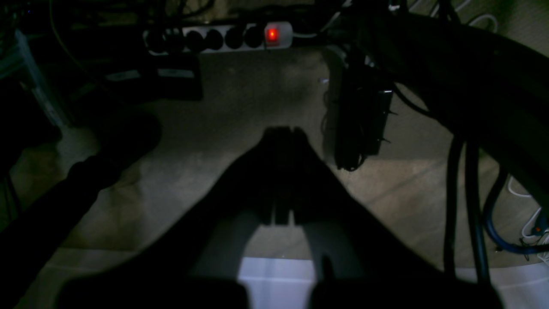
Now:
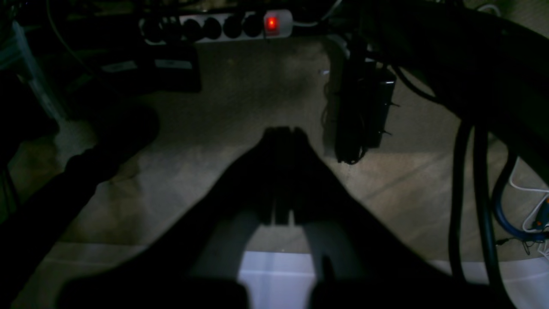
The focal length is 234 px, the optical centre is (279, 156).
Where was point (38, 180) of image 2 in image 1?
[40, 186]
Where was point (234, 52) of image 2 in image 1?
[235, 61]
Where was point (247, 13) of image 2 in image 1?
[248, 25]
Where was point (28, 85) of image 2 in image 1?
[31, 93]
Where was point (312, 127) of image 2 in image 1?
[312, 134]
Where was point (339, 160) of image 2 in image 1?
[338, 167]
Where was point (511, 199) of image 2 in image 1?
[511, 205]
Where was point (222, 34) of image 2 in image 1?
[224, 45]
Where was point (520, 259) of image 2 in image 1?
[519, 265]
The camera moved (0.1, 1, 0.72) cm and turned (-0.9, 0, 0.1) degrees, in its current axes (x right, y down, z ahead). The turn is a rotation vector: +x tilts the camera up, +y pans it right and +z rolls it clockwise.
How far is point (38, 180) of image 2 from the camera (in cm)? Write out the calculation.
Same point in image 1: (40, 186)
Lens distortion: small
Without the rotation = (40, 186) rotated by (0.9, 0, -0.1) degrees = (41, 183)
Disparity in x = 41 − 38 = 3 px, too small to triangulate
Estimated depth ≈ 91.6 cm
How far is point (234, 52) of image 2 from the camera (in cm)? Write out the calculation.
Same point in image 1: (235, 61)
Lens distortion: small
Without the rotation = (235, 61) rotated by (0.9, 0, -0.1) degrees = (235, 57)
Disparity in y = 57 − 52 = 5 px, too small to triangulate
Estimated depth ≈ 59.9 cm
